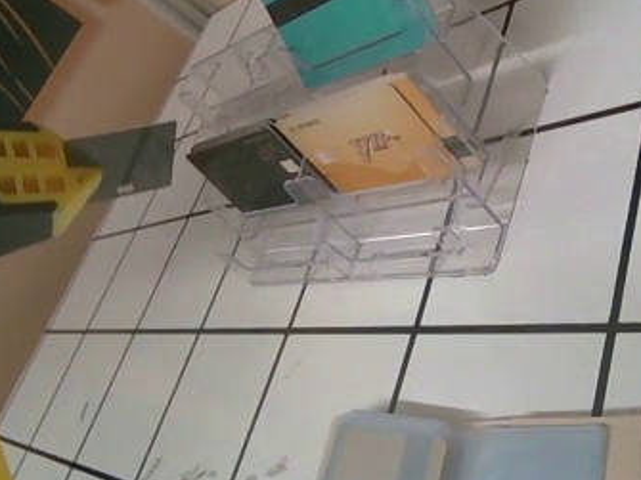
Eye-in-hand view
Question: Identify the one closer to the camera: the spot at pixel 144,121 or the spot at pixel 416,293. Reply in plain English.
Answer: Comparing how far the spot at pixel 144,121 and the spot at pixel 416,293 are from the camera, the nearer is the spot at pixel 416,293.

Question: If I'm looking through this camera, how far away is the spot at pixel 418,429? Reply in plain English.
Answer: The spot at pixel 418,429 lies at roughly 0.291 metres from the camera.

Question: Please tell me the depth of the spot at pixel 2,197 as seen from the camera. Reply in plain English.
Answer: The depth of the spot at pixel 2,197 is 0.351 metres.

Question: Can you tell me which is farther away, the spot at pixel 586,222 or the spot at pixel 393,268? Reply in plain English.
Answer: Of the spot at pixel 586,222 and the spot at pixel 393,268, the more remote from the camera is the spot at pixel 393,268.

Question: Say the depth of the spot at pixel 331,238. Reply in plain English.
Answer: The estimated depth of the spot at pixel 331,238 from the camera is 0.434 metres.

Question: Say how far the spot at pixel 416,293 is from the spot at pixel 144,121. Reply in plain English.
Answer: The distance from the spot at pixel 416,293 to the spot at pixel 144,121 is 0.585 metres.

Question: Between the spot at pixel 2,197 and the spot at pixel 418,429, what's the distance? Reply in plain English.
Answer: The real-world distance between the spot at pixel 2,197 and the spot at pixel 418,429 is approximately 0.212 metres.

